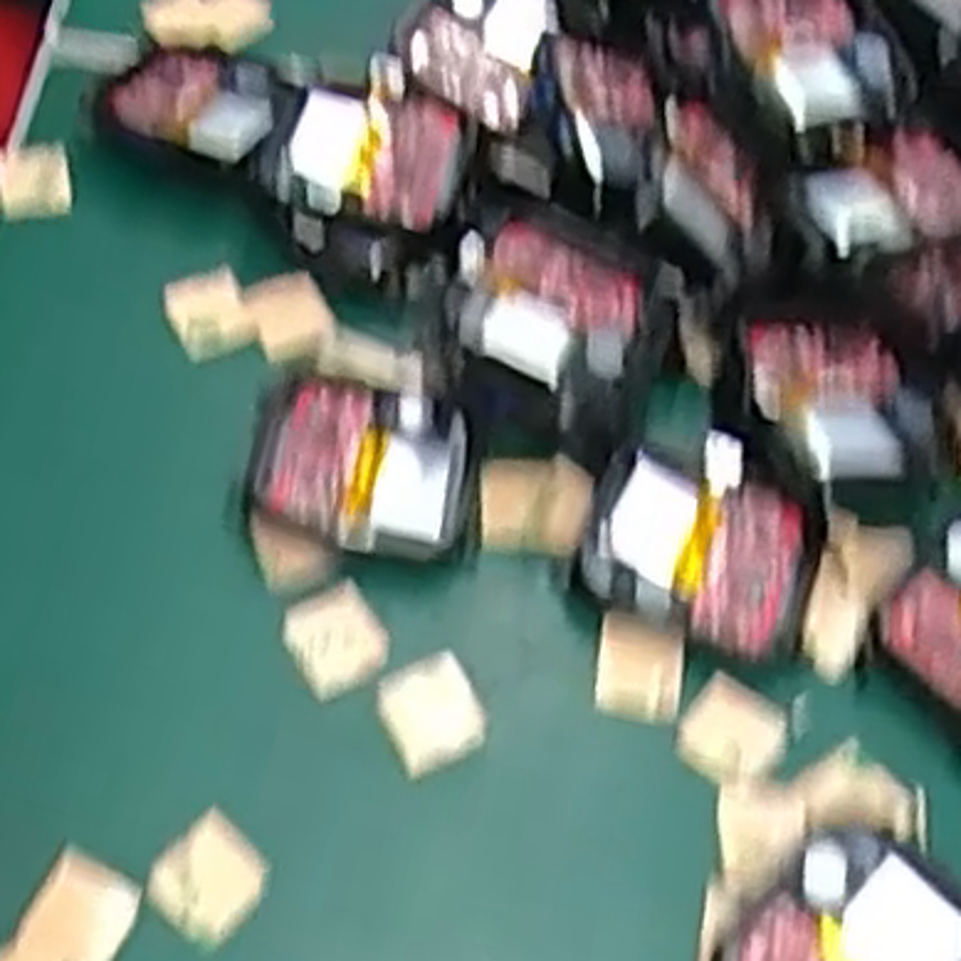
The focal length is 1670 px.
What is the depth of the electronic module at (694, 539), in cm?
31.6
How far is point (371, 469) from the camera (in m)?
0.320
